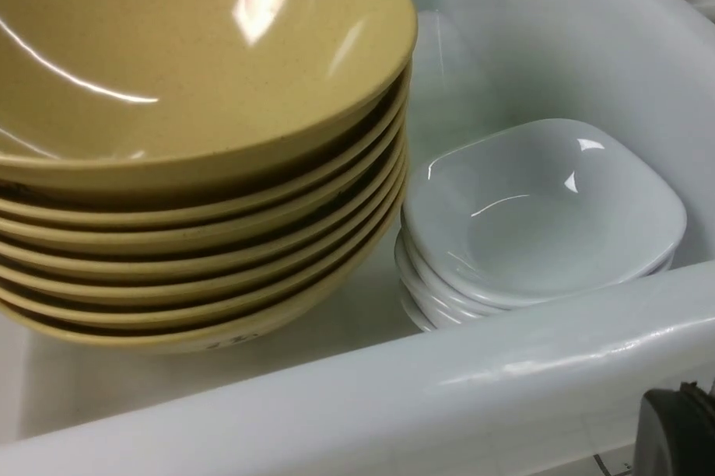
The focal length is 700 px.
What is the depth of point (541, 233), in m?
0.347
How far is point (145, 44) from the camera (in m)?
0.343
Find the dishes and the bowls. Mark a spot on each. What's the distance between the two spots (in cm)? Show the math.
Dishes: at (539, 208), depth ≈ 36.0 cm
Bowls: at (166, 92), depth ≈ 34.5 cm
Difference in the image plane ≈ 19.3 cm
Depth difference = 36.0 − 34.5 = 1.5 cm
Straight-line distance = √(difference in the image plane² + depth difference²) = √(19.3² + 1.5²) = 19.4 cm
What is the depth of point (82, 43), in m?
0.330
